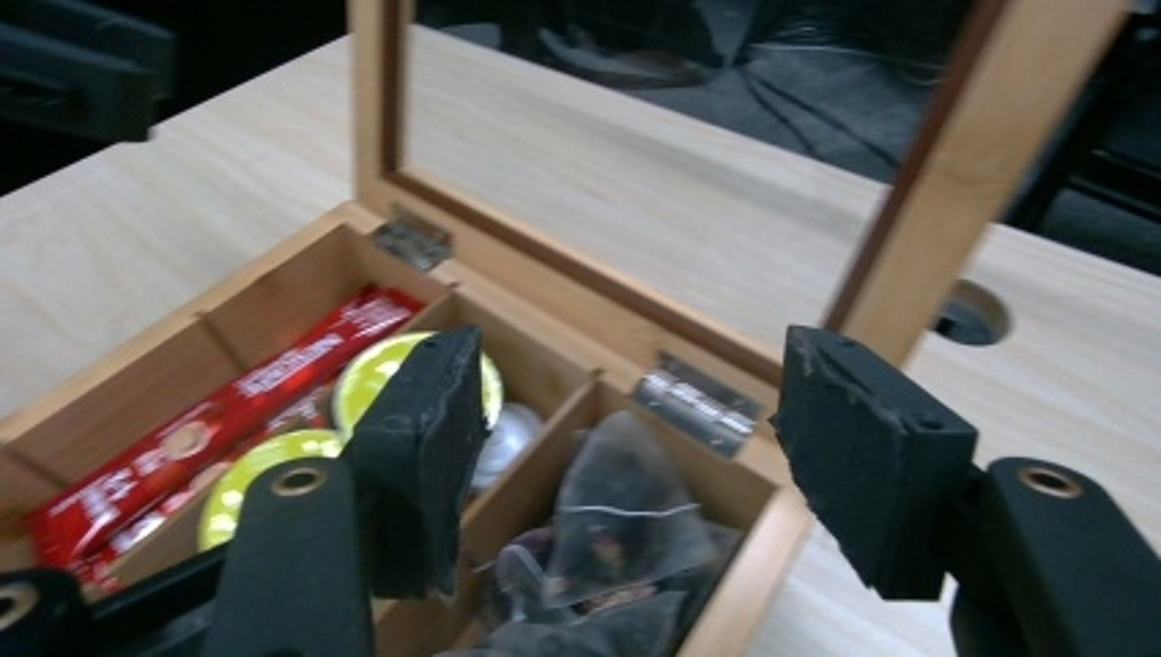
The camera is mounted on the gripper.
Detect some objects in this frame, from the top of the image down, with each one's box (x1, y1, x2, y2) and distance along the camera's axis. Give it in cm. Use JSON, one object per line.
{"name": "wooden box", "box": [0, 0, 1123, 654], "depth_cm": 21.4}
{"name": "red snack packet", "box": [27, 290, 422, 567], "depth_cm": 19.3}
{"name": "yellow-green round container", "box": [334, 331, 504, 438], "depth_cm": 20.3}
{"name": "clear plastic bag", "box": [542, 411, 717, 608], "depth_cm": 17.2}
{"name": "yellow-green round container", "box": [197, 430, 345, 550], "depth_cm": 17.2}

